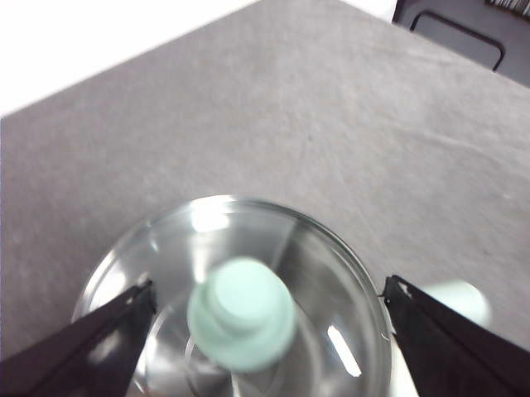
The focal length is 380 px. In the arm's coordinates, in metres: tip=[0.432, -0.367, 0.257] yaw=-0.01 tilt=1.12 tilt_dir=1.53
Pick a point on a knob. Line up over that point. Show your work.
Knob: at (242, 311)
Going straight down, the gripper lands at: (266, 356)
Offset right in the picture ≈ -0.011 m
Offset up in the picture ≈ 0.009 m
Picture right, in the arm's axes = (cos(yaw), sin(yaw)) = (cos(-0.01), sin(-0.01)) = (1.000, -0.010)
Picture up, in the arm's axes = (-sin(yaw), cos(yaw)) = (0.010, 1.000)
Move = offset right * picture right + offset up * picture up = -0.011 * (1.000, -0.010) + 0.009 * (0.010, 1.000) = (-0.011, 0.009) m
Goal = tip + move = (0.432, -0.367) + (-0.011, 0.009) = (0.421, -0.358) m
Distance to move = sqrt((-0.011)^2 + 0.009^2) = 0.014 m
Lined up before moving (within 0.02 m)? 0.014 < 0.02, so yes
